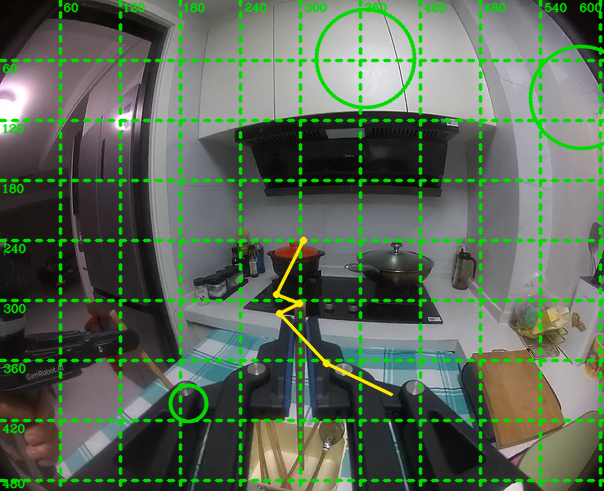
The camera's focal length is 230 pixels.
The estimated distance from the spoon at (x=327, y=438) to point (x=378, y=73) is 104.7 centimetres.
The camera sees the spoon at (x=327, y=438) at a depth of 28.0 centimetres.
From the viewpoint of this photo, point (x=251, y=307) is 89.0 centimetres away.
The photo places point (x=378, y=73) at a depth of 60.6 centimetres.
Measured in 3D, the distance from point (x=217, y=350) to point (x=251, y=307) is 23.9 centimetres.
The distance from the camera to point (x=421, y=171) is 86.2 centimetres.
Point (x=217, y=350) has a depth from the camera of 70.1 centimetres.
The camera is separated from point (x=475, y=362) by 42.9 centimetres.
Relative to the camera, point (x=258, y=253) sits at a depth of 126.8 centimetres.
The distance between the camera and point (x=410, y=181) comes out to 93.1 centimetres.
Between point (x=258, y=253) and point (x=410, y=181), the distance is 86.4 centimetres.
